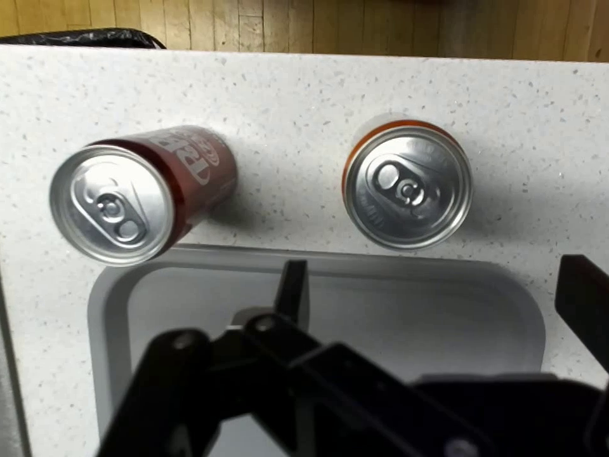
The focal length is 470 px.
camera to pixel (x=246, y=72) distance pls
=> 29.1 centimeters.
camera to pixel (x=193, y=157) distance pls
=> 24.4 centimeters.
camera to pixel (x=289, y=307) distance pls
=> 12.8 centimeters.
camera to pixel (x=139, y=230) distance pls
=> 21.4 centimeters.
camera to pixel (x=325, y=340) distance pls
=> 33.1 centimeters.
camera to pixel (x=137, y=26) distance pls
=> 117.3 centimeters.
